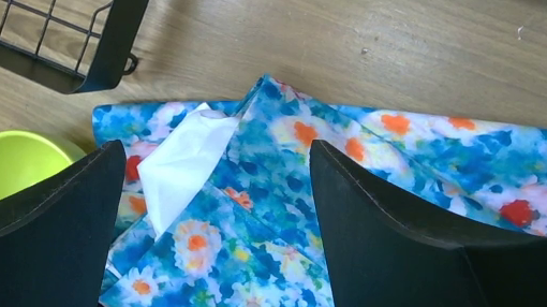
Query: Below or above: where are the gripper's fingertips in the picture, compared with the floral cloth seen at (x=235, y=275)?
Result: The gripper's fingertips appear above the floral cloth seen at (x=235, y=275) in the picture.
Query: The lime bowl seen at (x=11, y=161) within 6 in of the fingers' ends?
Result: no
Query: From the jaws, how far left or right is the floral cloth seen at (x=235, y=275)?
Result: That's 0.3 in to the right.
